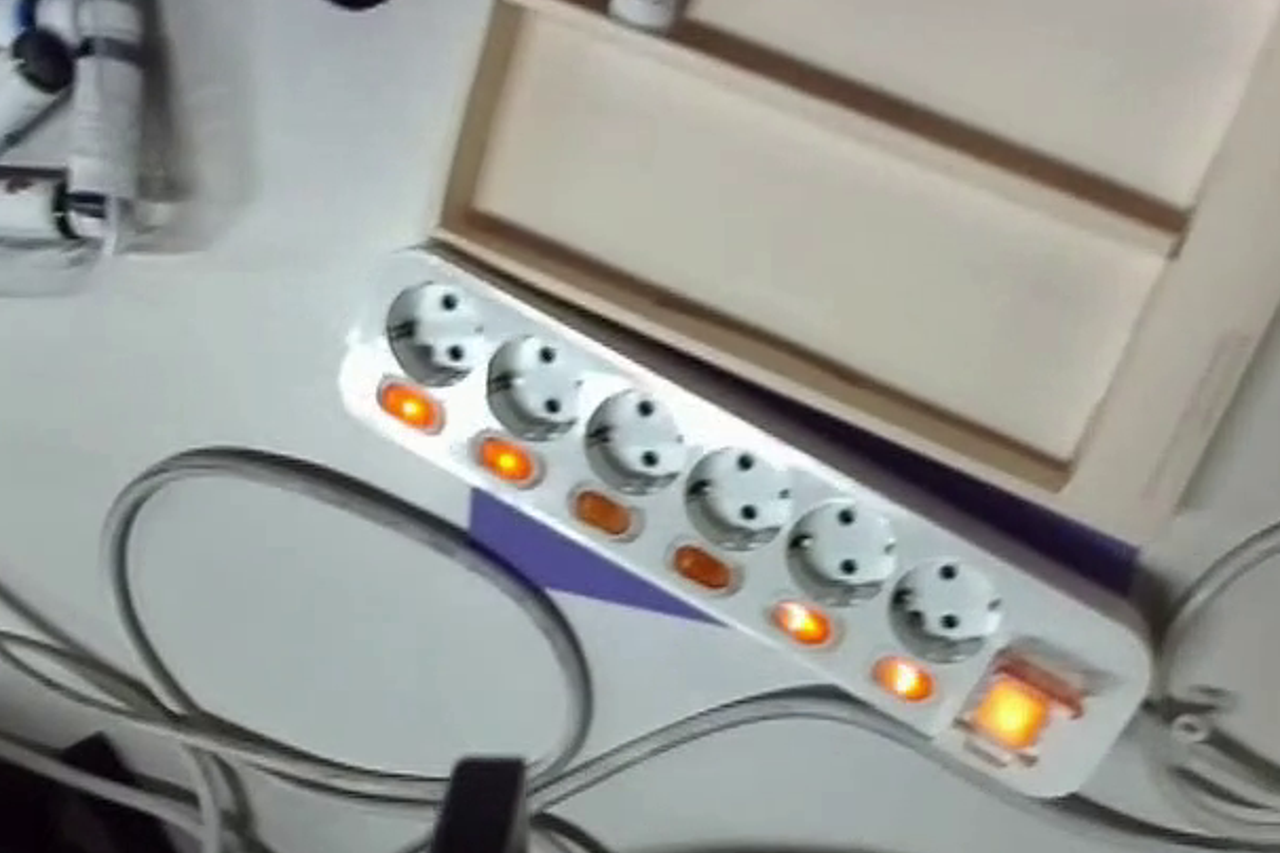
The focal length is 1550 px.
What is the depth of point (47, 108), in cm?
59.8
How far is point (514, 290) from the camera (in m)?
0.561
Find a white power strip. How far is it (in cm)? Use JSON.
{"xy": [985, 647], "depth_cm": 55.2}
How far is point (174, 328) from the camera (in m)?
0.637
